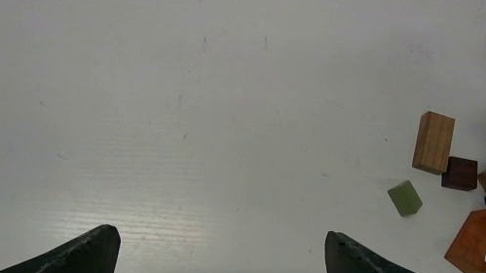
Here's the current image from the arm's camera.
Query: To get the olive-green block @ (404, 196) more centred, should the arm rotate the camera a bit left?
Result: no
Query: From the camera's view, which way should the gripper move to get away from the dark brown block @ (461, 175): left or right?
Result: left
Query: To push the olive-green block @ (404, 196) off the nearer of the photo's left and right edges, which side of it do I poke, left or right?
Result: left
